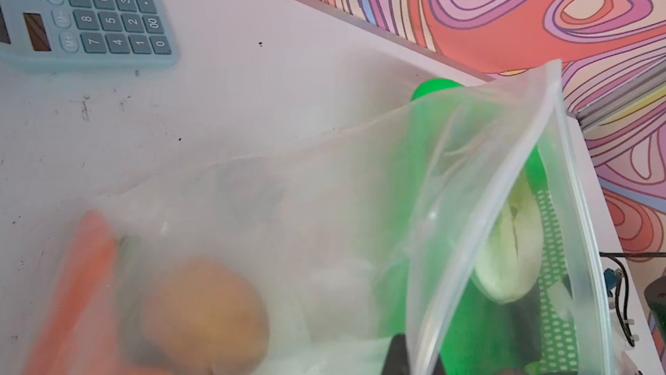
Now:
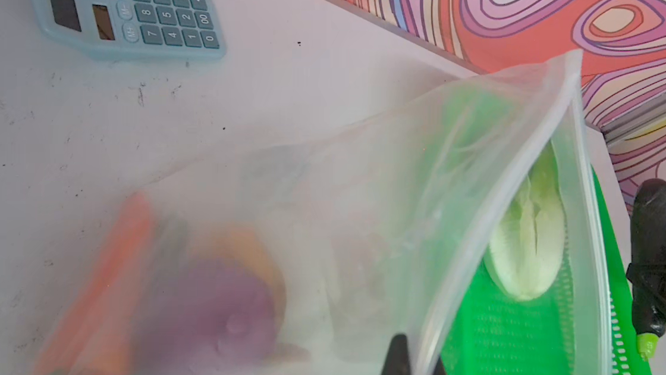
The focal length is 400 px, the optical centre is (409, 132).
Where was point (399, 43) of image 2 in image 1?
[368, 38]
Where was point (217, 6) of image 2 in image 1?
[168, 8]
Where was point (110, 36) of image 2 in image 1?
[46, 47]
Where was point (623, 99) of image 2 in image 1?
[596, 85]
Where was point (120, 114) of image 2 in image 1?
[62, 131]
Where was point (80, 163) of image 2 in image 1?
[17, 187]
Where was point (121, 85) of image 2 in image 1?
[62, 99]
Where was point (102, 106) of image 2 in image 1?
[41, 124]
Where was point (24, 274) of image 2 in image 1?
out of view
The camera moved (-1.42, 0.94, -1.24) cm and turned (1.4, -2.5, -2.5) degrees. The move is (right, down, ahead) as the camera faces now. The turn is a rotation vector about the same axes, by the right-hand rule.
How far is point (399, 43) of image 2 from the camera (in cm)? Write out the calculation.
In image 1: (368, 38)
Lens distortion: small
With the camera's turn undone = (368, 38) rotated by (-1.4, 2.5, 2.5) degrees = (390, 47)
Disparity in x = 390 − 399 = -9 px, too small to triangulate
Depth by eye ≈ 58.9 cm
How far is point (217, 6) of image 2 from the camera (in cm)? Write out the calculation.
In image 1: (168, 8)
Lens distortion: small, but non-square pixels can throw off triangulation
Depth by eye ≈ 43.4 cm
